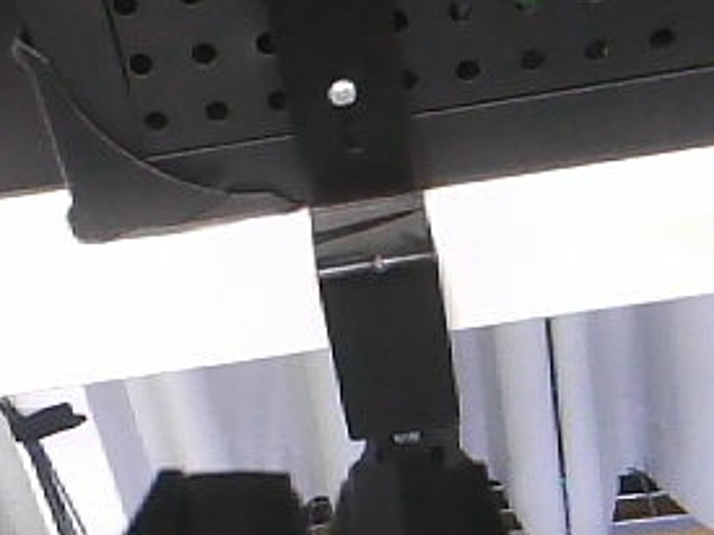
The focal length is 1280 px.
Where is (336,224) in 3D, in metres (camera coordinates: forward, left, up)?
(0.330, 0.005, 0.011)

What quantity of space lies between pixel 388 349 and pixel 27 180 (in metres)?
0.123

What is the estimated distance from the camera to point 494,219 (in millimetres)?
330

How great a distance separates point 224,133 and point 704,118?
4.88 inches

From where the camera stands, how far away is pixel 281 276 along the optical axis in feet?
1.076

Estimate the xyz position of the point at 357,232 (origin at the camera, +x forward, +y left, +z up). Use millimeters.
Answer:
(326, 0, 9)

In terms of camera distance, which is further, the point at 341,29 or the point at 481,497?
the point at 341,29

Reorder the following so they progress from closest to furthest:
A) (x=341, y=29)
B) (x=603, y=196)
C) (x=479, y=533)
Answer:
1. (x=479, y=533)
2. (x=341, y=29)
3. (x=603, y=196)

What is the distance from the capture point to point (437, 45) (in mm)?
317

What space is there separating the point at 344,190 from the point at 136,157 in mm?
55

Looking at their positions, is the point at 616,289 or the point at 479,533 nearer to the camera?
the point at 479,533

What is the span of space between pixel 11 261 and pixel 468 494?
26.6 centimetres

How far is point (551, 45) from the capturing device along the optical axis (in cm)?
31.8

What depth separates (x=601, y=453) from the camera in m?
1.287

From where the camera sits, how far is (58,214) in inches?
14.33

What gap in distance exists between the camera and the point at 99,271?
0.339m

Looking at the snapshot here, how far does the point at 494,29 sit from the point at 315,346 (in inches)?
3.65

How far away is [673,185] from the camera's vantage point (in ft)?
1.084

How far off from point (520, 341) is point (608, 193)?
2.910 feet

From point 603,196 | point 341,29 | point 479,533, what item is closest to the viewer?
point 479,533

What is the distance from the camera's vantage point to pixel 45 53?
0.317 metres

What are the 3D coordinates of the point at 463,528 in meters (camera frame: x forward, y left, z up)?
(0.100, -0.008, -0.020)
